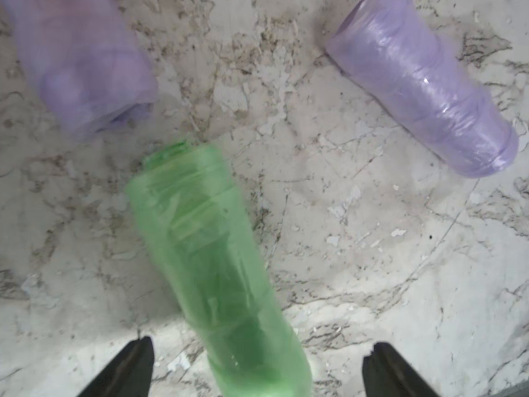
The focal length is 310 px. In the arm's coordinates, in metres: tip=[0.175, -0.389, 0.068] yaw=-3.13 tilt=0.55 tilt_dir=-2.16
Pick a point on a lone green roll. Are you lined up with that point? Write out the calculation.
Lone green roll: at (212, 280)
Spot straight below the gripper: (237, 323)
Offset right in the image ≈ -0.009 m
Offset up in the image ≈ 0.015 m
Image right, in the arm's axes = (cos(yaw), sin(yaw)) = (cos(-3.13), sin(-3.13)) = (-1.000, -0.012)
Image up, in the arm's axes = (-sin(yaw), cos(yaw)) = (0.012, -1.000)
Move = offset right * image right + offset up * image up = -0.009 * (-1.000, -0.012) + 0.015 * (0.012, -1.000) = (0.009, -0.015) m
Target = tip + move = (0.175, -0.389) + (0.009, -0.015) = (0.184, -0.404) m
Length of the move = sqrt(0.009^2 + (-0.015)^2) = 0.017 m
Lined up (within 0.02 m)? 0.017 < 0.02, so yes
